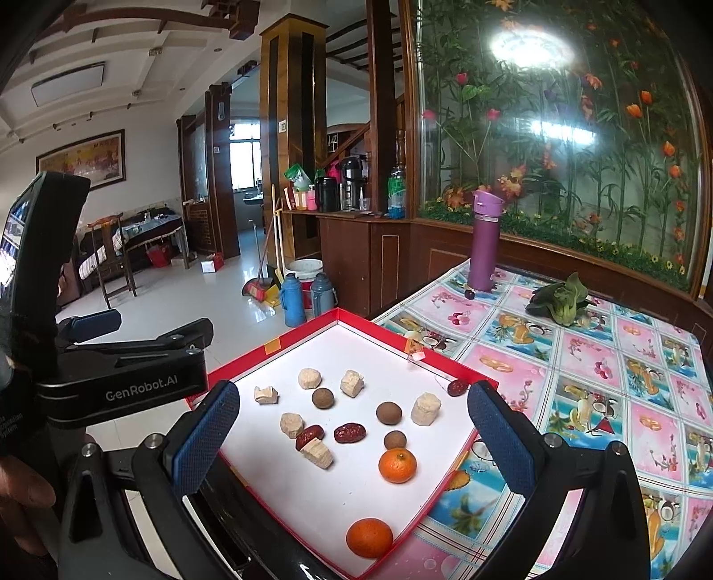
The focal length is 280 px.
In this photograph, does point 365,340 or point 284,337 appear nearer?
point 284,337

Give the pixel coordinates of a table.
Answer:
(579,402)

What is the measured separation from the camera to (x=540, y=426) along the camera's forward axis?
0.240 meters

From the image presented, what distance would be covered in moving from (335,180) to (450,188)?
0.751 meters

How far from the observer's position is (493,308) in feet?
1.641

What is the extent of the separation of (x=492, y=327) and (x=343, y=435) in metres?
0.332

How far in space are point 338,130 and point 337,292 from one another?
482.7 centimetres

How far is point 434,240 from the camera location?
1.465 meters

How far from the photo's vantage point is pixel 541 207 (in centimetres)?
109.5

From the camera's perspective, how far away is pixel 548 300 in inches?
17.06

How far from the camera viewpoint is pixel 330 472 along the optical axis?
210mm

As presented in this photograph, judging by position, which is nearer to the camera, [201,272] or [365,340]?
[365,340]

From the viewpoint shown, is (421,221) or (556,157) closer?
(556,157)

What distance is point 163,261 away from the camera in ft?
10.825

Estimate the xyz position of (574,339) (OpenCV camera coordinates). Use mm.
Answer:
(408, 69, 382)

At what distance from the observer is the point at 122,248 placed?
2203mm

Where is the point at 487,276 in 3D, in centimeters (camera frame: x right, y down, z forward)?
(30.3, -5.7, 56.6)

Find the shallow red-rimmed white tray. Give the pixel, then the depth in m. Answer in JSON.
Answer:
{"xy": [428, 357], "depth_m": 0.337}

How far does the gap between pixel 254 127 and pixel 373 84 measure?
4416 millimetres
